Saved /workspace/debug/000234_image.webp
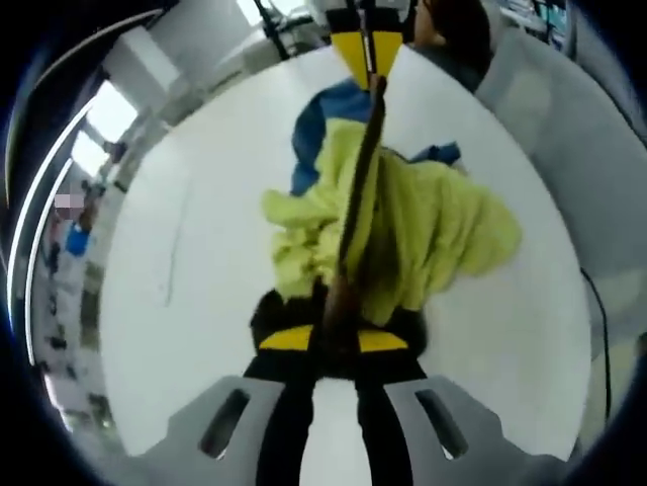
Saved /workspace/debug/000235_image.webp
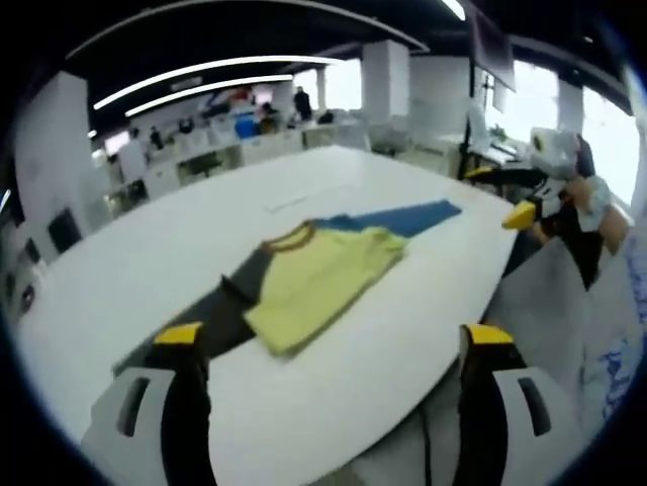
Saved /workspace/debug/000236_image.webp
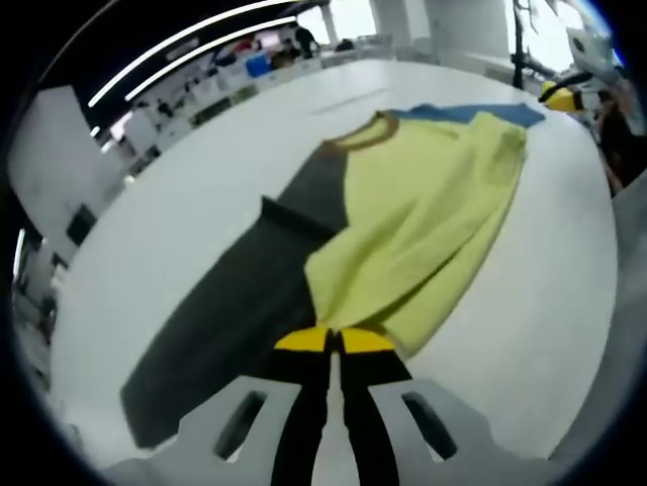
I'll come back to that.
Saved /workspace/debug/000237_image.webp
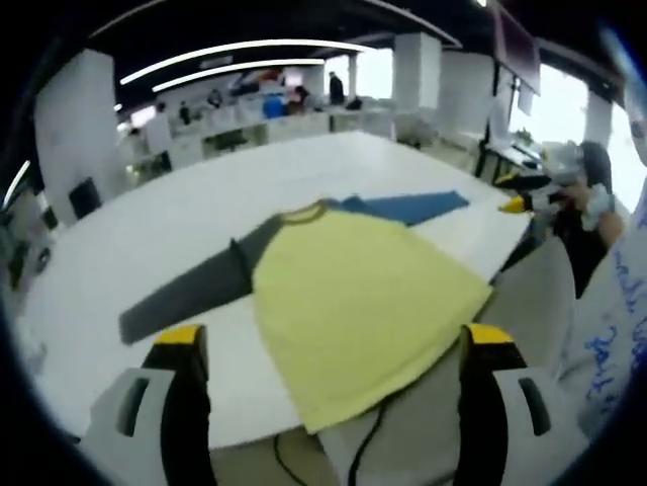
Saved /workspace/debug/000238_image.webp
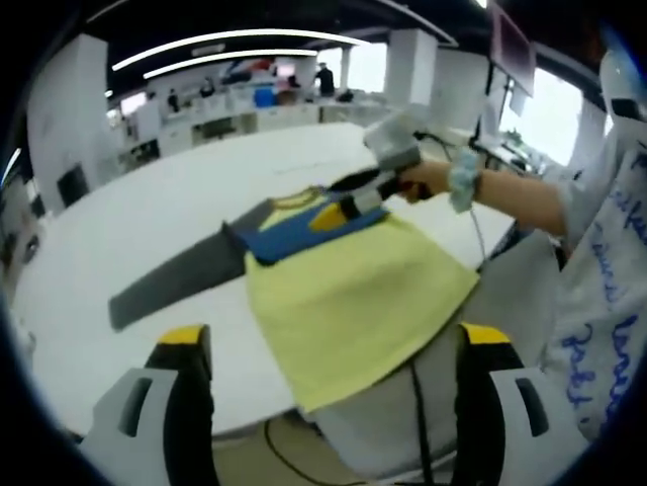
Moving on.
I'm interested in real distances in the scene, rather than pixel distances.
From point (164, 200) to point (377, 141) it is 614 millimetres.
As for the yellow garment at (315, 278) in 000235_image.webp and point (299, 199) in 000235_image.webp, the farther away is point (299, 199) in 000235_image.webp.
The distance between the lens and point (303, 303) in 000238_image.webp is 300 millimetres.
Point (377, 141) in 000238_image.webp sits 263 millimetres from the camera.
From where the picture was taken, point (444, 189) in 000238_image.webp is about 274 millimetres away.
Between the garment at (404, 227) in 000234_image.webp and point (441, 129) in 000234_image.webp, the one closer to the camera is the garment at (404, 227) in 000234_image.webp.
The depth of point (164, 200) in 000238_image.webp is 497 millimetres.
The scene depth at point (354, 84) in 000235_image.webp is 4340 millimetres.
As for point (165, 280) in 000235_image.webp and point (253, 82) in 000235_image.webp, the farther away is point (253, 82) in 000235_image.webp.
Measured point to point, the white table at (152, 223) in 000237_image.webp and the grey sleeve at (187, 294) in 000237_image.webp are 388 millimetres apart.
